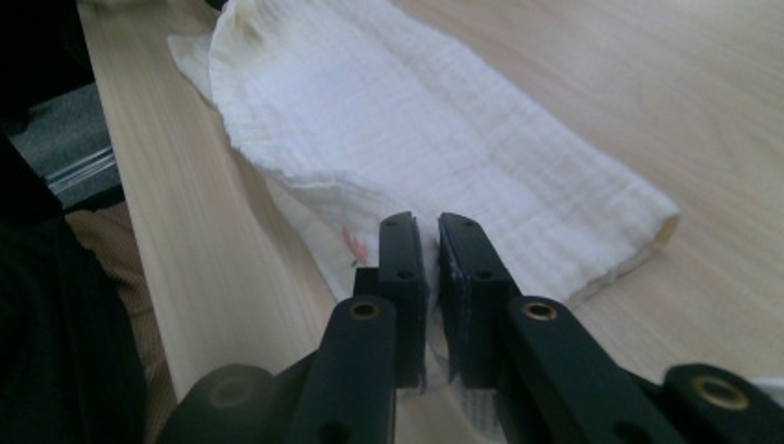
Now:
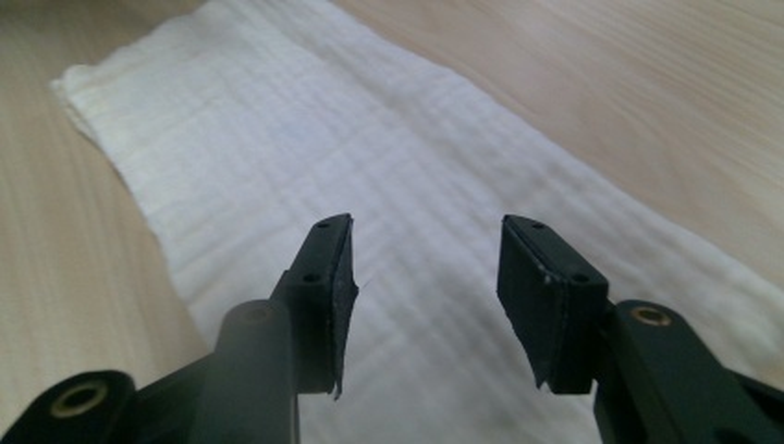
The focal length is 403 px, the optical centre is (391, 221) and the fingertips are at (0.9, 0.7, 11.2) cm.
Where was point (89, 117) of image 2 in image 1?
[196, 83]
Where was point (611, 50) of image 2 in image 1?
[666, 45]
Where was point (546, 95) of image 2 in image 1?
[599, 76]
